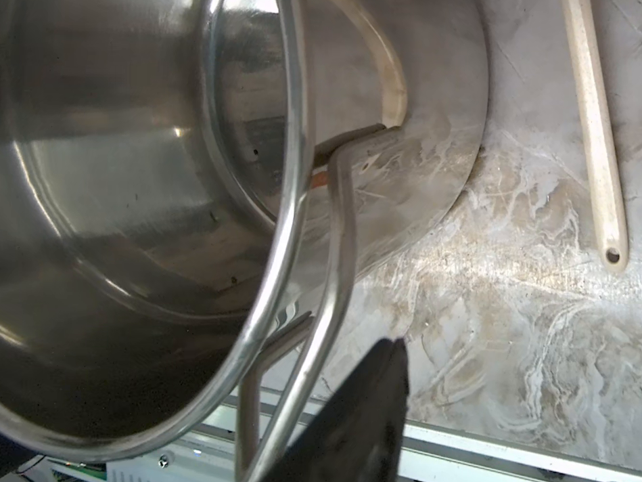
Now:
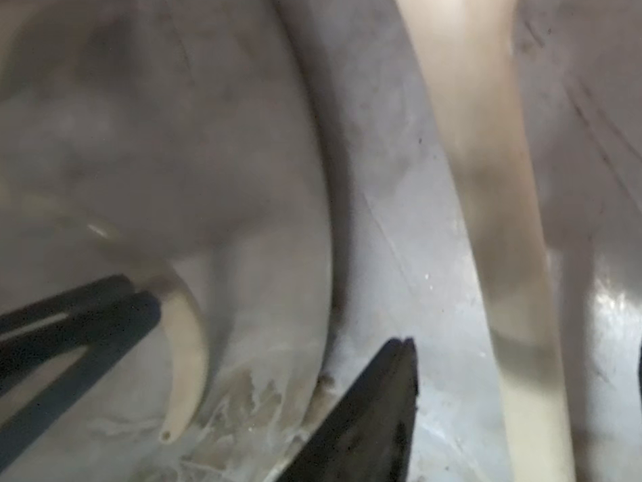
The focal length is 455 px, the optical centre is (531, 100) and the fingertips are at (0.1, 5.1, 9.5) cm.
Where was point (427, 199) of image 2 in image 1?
[530, 36]
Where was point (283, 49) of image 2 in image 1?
out of view
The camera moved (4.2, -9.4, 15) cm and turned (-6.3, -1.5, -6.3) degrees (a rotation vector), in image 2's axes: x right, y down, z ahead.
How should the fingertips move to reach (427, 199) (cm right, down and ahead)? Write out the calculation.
Match in image 1: (530, 36)
Lens distortion: small
Without the rotation = (530, 36) rotated by (6.3, 1.5, 6.3) degrees = (552, -15)
Parallax in y = -15 - 199 = -214 px
Pixels from centre = -15 - 100 = -115 px
Depth = (focal length * move down - pixels from centre * move ahead) / parallax = (455 * (-9.4) - (-115) * 15) / (-214) = (-4277 - (-1725)) / (-214) = -2552 / (-214) = 11.9 cm
Right of the camera: about -2.7 cm
Down from the camera: about 2.4 cm
Offset = (right, down, depth) - fingertips = (-2.7, 2.4, 11.9) - (0.1, 5.1, 9.5) = (-2.8, -2.7, 2.4) cm
Between the fingers? no
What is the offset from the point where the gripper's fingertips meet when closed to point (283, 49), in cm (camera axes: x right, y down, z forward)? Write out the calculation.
Match in image 1: out of view, so can't triangulate
Depth: about 13.0 cm
Right of the camera = (x - centre x) * depth / focal length = (283 - 531) * 13.0 / 455 = -7.1 cm
Down from the camera = (y - centre y) * depth / focal length = (49 - 100) * 13.0 / 455 = -1.5 cm
Offset = (right, down, depth) - fingertips = (-7.1, -1.5, 13.0) - (0.1, 5.1, 9.5) = (-7.2, -6.6, 3.5) cm
Between the fingers? no
